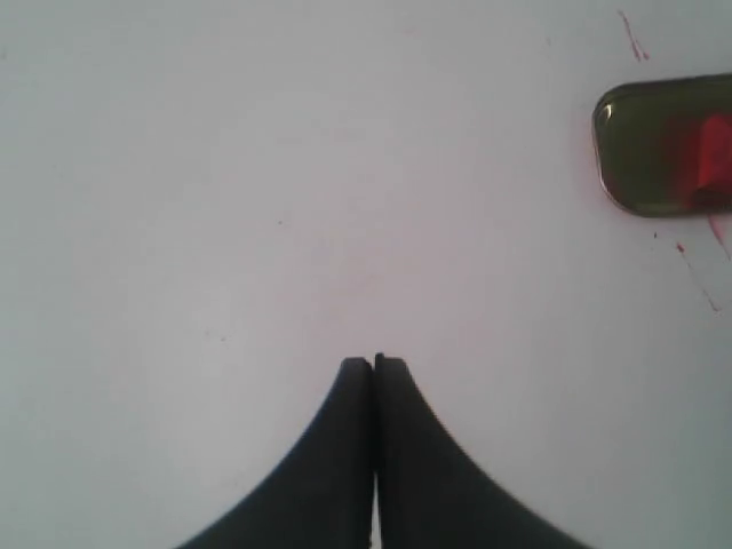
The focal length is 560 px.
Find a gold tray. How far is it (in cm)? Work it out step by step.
Pixel: (646, 142)
Opposite edges: (659, 80), (671, 216)
Size in pixels = √((671 − 659)² + (216 − 80)²) = 137 px
Real size ≈ 8.5 cm
Depth = focal length × real size / size in pixels = 560 × 8.5 / 137 = 34.7 cm
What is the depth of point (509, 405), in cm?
30.5
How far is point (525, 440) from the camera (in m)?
0.300
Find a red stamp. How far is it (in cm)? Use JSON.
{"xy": [715, 154], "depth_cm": 33.4}
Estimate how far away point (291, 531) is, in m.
0.061
